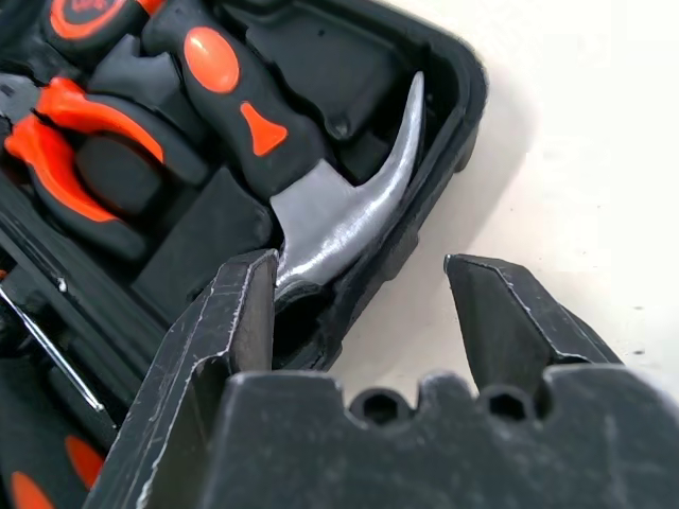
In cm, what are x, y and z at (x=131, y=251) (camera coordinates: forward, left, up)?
(15.3, 7.5, 0.0)

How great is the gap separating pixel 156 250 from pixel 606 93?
0.165 m

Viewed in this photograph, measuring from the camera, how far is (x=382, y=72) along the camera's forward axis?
144 millimetres

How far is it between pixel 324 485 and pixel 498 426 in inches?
0.94

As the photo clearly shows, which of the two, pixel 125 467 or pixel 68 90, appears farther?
pixel 68 90

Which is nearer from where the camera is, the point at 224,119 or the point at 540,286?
the point at 540,286

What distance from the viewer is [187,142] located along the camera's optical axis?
0.156m

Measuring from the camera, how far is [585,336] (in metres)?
0.067

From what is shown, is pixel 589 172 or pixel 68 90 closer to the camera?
pixel 589 172

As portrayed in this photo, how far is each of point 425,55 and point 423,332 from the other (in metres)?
0.089

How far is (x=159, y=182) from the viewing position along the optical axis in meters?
0.160

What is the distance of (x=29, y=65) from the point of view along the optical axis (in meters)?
0.198

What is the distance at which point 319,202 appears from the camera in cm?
13.4

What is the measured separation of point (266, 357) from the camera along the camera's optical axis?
8.8cm

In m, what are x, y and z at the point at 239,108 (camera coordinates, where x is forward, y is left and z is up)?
(0.152, 0.035, 0.051)

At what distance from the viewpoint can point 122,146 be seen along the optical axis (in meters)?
0.168

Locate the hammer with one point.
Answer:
(317, 211)

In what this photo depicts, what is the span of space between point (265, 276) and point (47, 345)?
10.3 cm
